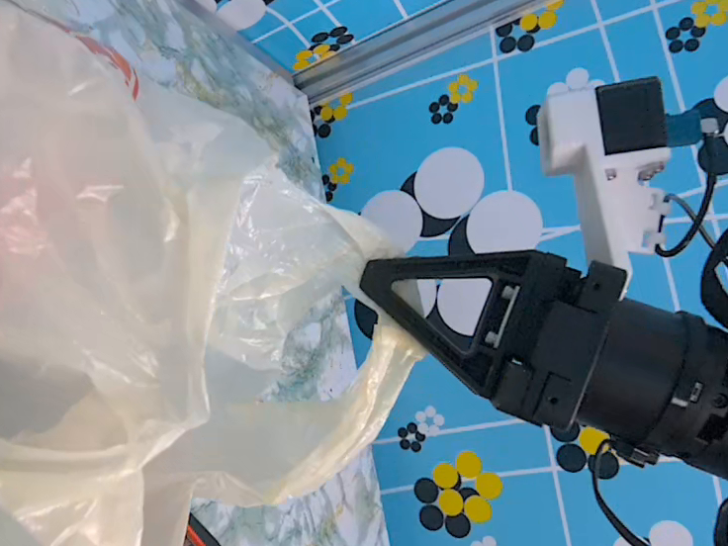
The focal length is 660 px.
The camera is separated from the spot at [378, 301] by 31.0 centimeters.
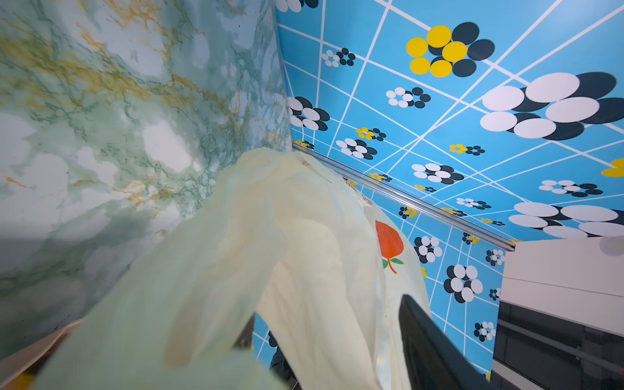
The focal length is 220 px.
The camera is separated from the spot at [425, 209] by 86.5 centimeters.
